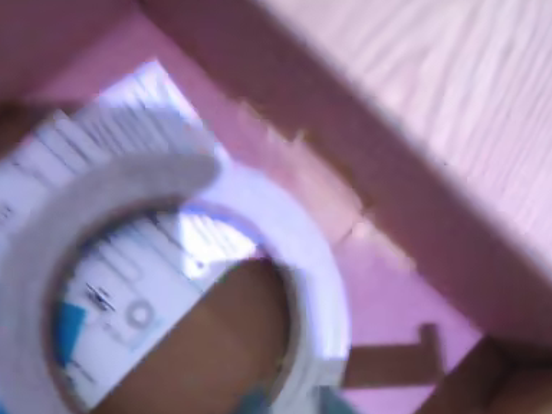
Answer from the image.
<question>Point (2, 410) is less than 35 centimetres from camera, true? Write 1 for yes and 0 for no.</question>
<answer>1</answer>
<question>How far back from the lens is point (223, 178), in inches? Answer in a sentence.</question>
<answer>The range from the camera to point (223, 178) is 8.8 inches.</answer>
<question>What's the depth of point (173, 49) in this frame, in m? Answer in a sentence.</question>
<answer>The camera sees point (173, 49) at a depth of 0.245 metres.</answer>
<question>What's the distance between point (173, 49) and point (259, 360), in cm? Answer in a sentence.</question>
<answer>Point (173, 49) and point (259, 360) sit about 11.7 centimetres from each other.</answer>
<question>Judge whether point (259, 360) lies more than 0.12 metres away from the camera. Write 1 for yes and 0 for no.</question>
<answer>1</answer>
